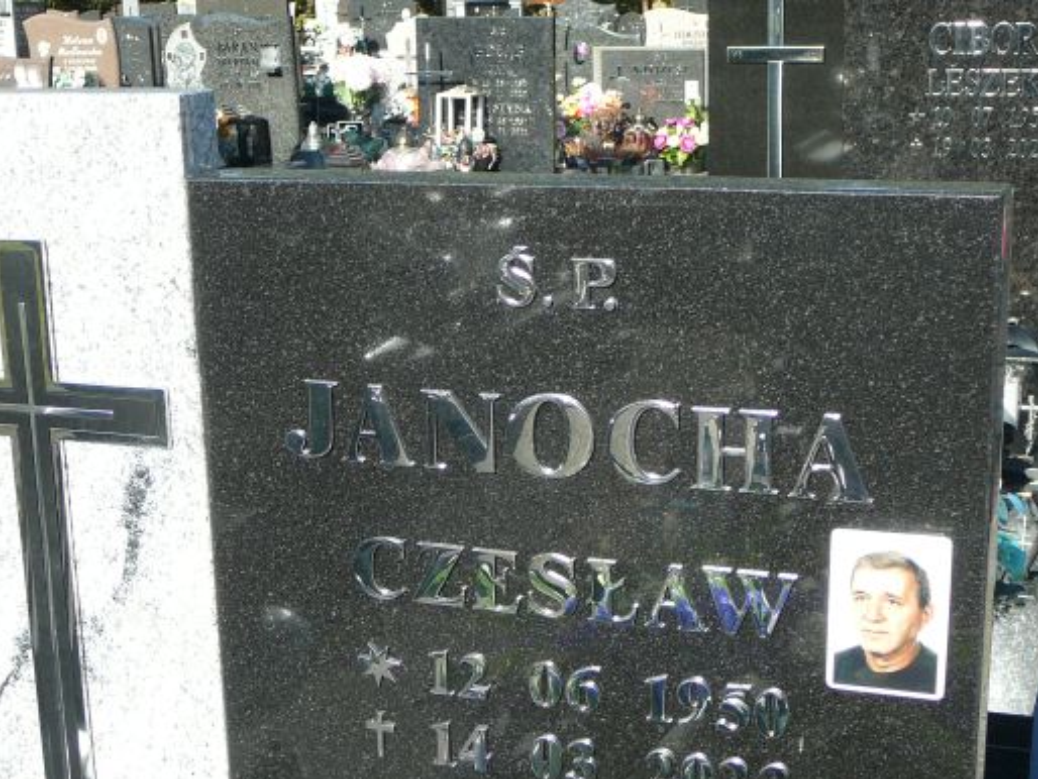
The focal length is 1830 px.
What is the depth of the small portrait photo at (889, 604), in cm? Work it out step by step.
Edge pixels: (889, 532), (889, 696)
Real span ≈ 12.7 cm
Span in the image = 696 − 532 = 164 px
Depth = focal length × real span ÷ span in the image = 1830 × 12.7 ÷ 164 = 141.7 cm
